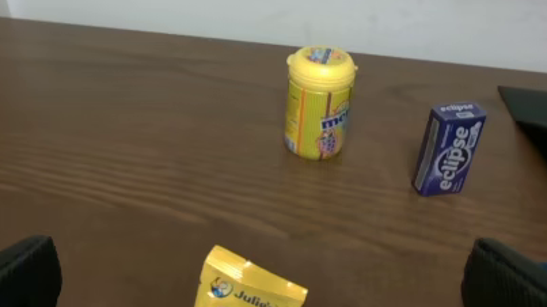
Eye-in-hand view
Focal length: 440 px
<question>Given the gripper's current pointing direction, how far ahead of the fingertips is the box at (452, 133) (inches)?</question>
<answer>8.5 inches.</answer>
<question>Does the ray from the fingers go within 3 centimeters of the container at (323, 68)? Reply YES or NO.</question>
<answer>NO.</answer>
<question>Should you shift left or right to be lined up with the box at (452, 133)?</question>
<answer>Right.</answer>
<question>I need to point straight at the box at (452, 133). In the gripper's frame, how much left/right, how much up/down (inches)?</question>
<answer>5.7 inches right, 3.6 inches down.</answer>
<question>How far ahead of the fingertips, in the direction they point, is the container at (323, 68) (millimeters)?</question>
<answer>258 millimeters.</answer>
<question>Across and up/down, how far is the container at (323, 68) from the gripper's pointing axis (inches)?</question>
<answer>2.0 inches right, 2.2 inches down.</answer>
